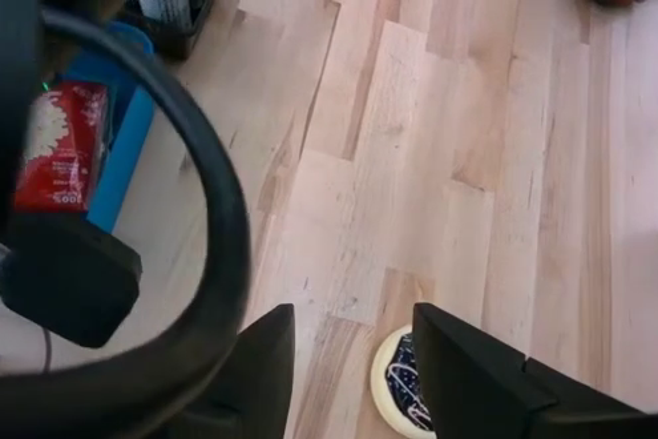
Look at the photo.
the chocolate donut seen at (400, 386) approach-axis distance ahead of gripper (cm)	14.6
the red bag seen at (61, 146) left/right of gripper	left
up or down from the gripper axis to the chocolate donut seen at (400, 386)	down
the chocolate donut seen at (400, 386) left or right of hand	right
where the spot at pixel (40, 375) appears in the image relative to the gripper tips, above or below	below
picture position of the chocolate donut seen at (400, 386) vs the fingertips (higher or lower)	lower
